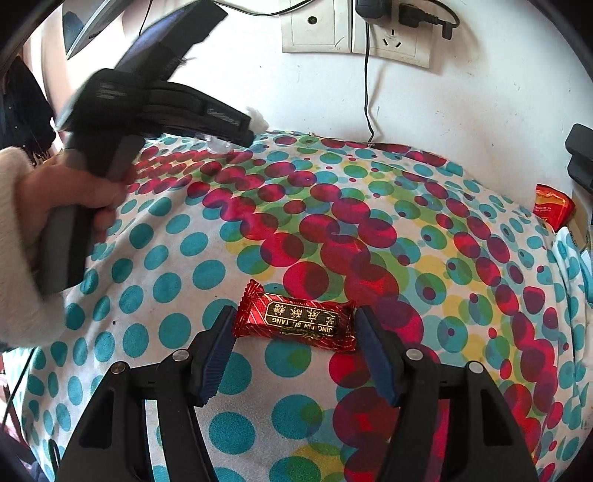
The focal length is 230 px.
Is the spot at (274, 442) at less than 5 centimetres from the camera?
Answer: no
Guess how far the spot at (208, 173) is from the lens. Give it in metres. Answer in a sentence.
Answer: The estimated depth of the spot at (208, 173) from the camera is 0.219 metres.
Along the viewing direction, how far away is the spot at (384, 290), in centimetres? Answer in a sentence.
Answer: Looking through the camera, the spot at (384, 290) is about 12.9 centimetres away.
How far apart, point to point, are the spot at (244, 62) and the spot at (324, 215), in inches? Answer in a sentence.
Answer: The distance of the spot at (244, 62) from the spot at (324, 215) is about 7.6 inches.
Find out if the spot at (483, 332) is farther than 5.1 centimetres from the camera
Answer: yes
